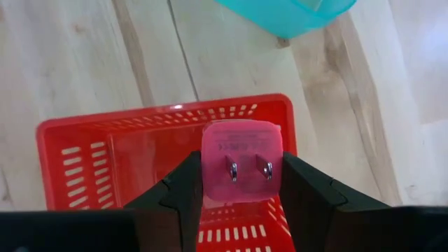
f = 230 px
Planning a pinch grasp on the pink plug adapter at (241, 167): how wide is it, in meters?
approximately 0.034 meters
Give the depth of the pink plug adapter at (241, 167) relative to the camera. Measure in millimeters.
approximately 95 millimeters
